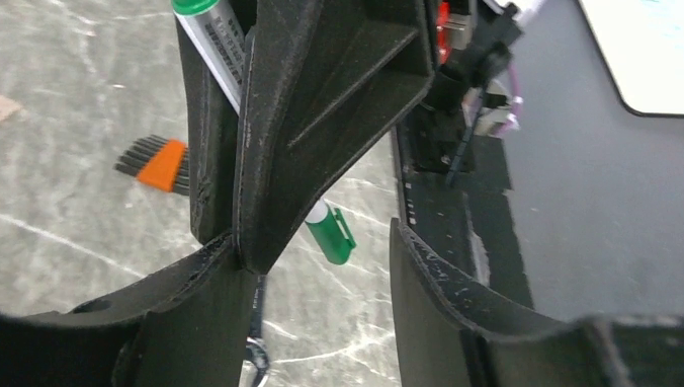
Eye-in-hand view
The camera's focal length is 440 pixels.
Give me the range from the camera to point (211, 119). I need it in centimeters. 11 cm
Point (520, 239) or the green marker at (219, 34), farther from camera? Point (520, 239)
Camera-to-point (245, 80) range (centimeters)? 10 cm
how far away is point (306, 325) from the camera in this shot
I need it in centimeters. 37 cm
Estimate how far from the lens point (2, 199) is. I need it in centimeters. 36 cm
If you stretched a string from the green marker at (219, 34) straight to point (245, 80), how long would it be (centimeters)? 1 cm
